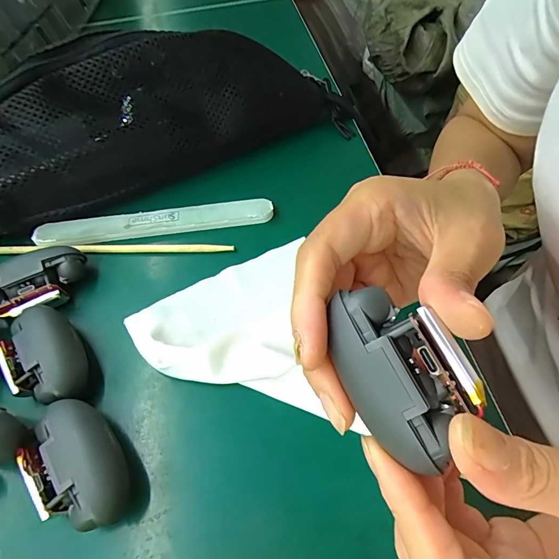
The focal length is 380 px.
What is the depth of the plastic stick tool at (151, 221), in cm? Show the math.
Edges: (30, 239), (273, 208)
True size across the view ≈ 18.2 cm
Size in pixels = √((273 - 30)² + (239 - 208)²) = 245 px
Depth = focal length × true size / size in pixels = 380 × 18.2 / 245 = 28.2 cm
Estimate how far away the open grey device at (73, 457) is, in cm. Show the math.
Edges: (78, 399), (78, 531)
True size across the view ≈ 6.4 cm
Size in pixels = 531 - 399 = 132 px
Depth = focal length × true size / size in pixels = 380 × 6.4 / 132 = 18.4 cm
